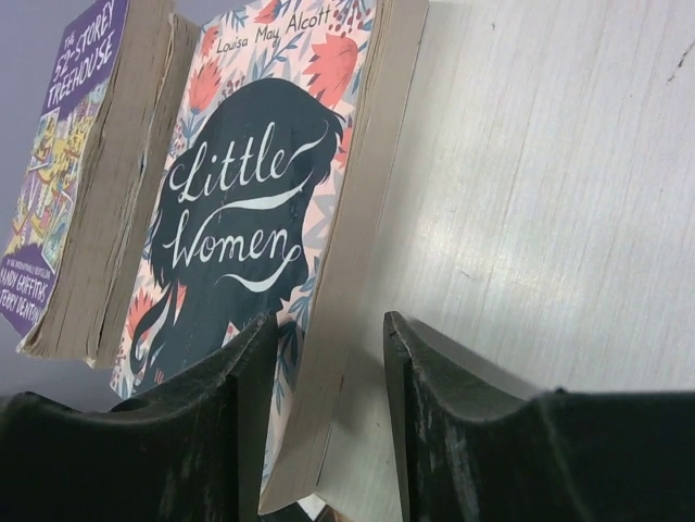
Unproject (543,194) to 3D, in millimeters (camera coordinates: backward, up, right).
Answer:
(-130, 21, 59)

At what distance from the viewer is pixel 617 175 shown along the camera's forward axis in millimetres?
119

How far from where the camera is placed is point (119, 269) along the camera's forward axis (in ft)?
0.758

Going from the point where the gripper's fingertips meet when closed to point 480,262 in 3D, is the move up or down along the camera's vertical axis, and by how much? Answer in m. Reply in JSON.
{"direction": "up", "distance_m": 0.020}

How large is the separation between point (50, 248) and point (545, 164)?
0.246 metres

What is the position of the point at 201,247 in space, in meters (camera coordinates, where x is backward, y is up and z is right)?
(-0.188, 0.007, -0.066)

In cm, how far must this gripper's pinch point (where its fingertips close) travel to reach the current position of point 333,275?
1.5

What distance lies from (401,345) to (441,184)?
6.8cm

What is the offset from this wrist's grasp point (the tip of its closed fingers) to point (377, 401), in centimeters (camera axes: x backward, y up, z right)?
(-0.3, -3.0, 1.5)

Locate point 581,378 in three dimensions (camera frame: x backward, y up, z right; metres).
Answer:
(-0.116, -0.032, 0.064)

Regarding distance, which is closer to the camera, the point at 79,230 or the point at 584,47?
the point at 584,47

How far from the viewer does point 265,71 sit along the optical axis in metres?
0.180

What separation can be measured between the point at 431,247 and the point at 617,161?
61mm

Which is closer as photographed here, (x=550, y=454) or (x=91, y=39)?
(x=550, y=454)

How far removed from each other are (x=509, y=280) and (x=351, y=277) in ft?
0.181

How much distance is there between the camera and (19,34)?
52.8 centimetres

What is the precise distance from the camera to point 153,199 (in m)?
0.232

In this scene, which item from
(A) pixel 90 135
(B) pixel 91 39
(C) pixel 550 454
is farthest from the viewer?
(B) pixel 91 39

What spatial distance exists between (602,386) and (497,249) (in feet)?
0.159

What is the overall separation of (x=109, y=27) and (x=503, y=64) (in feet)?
0.680

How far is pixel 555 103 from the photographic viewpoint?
133mm

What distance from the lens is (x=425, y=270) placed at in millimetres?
150

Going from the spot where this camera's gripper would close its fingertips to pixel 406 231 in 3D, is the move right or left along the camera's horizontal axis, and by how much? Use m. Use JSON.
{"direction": "right", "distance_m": 0.026}

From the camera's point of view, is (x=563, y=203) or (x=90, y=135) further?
(x=90, y=135)

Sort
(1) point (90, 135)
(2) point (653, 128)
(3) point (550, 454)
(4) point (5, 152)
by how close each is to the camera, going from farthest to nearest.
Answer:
(4) point (5, 152)
(1) point (90, 135)
(2) point (653, 128)
(3) point (550, 454)

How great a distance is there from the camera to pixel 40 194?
263mm

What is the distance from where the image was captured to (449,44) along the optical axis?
0.159 meters
